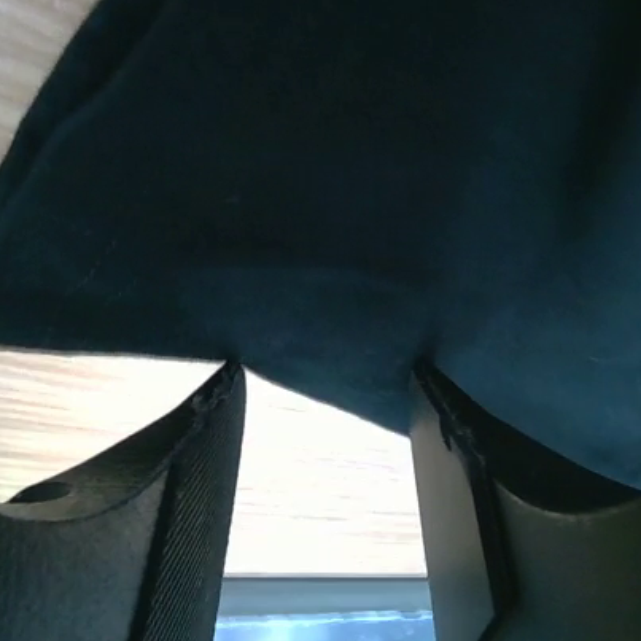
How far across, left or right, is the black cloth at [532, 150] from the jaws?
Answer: 3.4 cm right
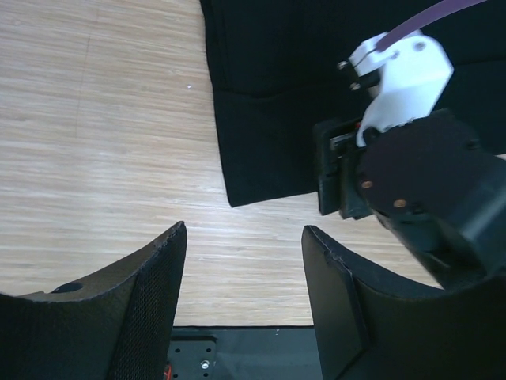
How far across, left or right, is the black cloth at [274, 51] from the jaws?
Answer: 2.8 cm right
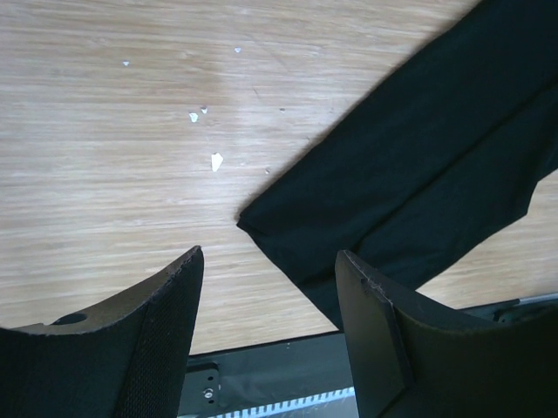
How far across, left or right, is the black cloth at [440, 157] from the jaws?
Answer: 17.1 cm right
